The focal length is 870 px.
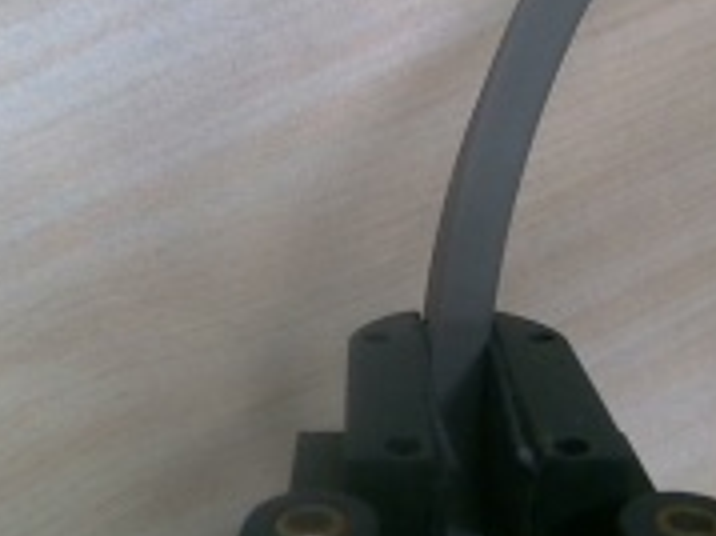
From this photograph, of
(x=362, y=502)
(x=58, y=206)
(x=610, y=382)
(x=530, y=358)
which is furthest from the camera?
(x=610, y=382)

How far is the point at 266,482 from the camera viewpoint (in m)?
0.14

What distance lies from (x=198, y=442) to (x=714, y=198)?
0.10m

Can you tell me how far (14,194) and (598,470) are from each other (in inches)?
3.69

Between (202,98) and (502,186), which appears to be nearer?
(502,186)

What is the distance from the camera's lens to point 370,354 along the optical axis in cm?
10.0

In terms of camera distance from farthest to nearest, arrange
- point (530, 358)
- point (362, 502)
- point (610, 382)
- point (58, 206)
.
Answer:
point (610, 382)
point (58, 206)
point (530, 358)
point (362, 502)

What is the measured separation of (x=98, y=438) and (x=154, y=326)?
1.9cm

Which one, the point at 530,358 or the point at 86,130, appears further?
the point at 86,130

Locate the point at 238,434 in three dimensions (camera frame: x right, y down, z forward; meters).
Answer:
(-0.019, 0.027, 0.139)

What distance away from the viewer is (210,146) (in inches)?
5.40

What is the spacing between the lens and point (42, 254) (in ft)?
0.43

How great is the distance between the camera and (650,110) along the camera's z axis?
159 mm

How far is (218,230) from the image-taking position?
138 millimetres

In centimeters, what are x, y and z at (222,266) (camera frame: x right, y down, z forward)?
(-2.2, 0.0, 13.8)

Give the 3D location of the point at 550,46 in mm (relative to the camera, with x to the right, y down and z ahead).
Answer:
(23, -27, 106)

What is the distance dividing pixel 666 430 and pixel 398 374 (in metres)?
0.09

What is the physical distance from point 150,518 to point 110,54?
7.2 cm

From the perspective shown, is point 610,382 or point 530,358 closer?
point 530,358

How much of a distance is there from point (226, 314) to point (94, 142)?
33mm

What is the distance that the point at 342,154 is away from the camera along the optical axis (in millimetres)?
143

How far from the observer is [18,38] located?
12.9 centimetres

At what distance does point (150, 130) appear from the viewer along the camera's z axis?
5.29 inches
